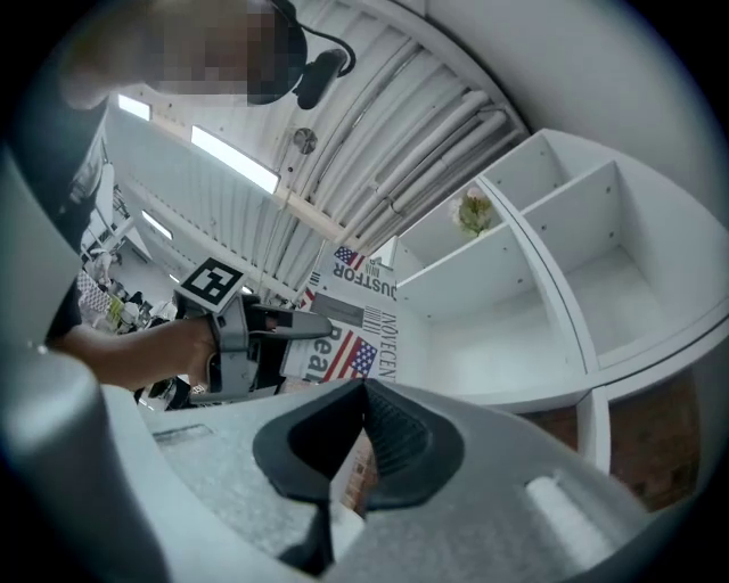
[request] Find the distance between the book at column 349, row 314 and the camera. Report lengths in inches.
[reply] 9.8 in.
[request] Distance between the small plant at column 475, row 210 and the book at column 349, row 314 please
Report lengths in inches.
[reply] 21.1 in.
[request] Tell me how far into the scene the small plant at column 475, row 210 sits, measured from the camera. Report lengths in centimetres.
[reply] 47.9 cm.
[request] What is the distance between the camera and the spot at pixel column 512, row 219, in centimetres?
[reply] 28.4 cm.
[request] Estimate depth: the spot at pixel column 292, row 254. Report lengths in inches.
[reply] 103.2 in.
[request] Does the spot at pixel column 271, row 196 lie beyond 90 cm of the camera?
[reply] Yes.
